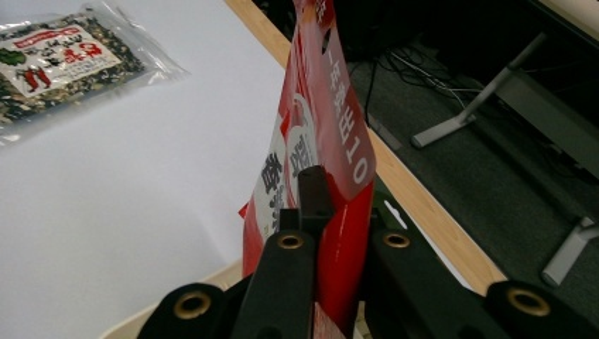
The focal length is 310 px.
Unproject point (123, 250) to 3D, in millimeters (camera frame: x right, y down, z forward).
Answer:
(-178, 81, 310)

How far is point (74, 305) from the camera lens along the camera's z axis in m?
0.28

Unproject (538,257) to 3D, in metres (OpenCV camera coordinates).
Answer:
(1.052, 0.381, 1.330)

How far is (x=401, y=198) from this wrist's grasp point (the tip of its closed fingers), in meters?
0.38

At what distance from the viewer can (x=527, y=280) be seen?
4.114ft

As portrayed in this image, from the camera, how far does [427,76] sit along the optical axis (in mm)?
1879

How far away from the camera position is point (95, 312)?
0.903ft

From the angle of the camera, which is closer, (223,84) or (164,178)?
(164,178)

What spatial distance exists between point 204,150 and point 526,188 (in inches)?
68.26

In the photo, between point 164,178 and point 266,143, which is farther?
point 266,143

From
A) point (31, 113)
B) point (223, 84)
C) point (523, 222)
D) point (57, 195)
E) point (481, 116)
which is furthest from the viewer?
point (481, 116)

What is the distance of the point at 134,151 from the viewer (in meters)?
0.37

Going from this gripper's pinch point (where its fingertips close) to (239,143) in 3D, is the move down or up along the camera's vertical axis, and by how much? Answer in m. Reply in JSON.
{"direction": "up", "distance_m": 0.046}

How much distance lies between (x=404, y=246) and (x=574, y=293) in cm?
171.3

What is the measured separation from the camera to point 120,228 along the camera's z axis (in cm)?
32.1

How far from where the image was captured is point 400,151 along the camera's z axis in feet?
4.83

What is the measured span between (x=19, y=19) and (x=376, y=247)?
0.59 metres

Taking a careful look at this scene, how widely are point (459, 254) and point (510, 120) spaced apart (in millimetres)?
1820

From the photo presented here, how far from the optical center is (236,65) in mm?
502

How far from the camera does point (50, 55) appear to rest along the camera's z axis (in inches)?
15.66

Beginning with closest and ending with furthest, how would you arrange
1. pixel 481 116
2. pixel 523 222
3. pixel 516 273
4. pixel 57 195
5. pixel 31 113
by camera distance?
pixel 57 195, pixel 31 113, pixel 516 273, pixel 523 222, pixel 481 116

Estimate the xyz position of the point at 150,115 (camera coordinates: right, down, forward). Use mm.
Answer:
(-197, -74, 406)

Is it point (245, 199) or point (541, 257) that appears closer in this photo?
point (245, 199)

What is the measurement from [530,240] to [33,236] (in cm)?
171.0

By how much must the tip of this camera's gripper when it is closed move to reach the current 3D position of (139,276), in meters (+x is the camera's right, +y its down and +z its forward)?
(-0.166, 0.096, 0.188)

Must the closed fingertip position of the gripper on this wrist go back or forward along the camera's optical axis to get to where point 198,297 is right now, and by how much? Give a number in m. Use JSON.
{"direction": "back", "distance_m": 0.054}

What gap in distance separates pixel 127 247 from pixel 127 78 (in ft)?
0.79
